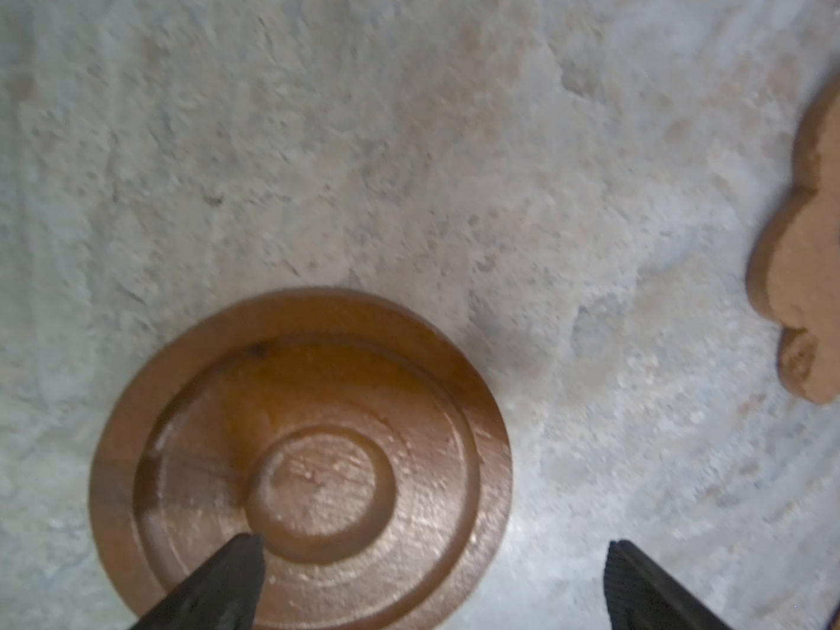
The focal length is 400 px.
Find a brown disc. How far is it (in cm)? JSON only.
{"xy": [310, 425], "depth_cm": 10.9}
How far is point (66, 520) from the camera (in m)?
0.107
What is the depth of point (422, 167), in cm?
10.5
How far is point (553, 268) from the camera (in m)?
0.118
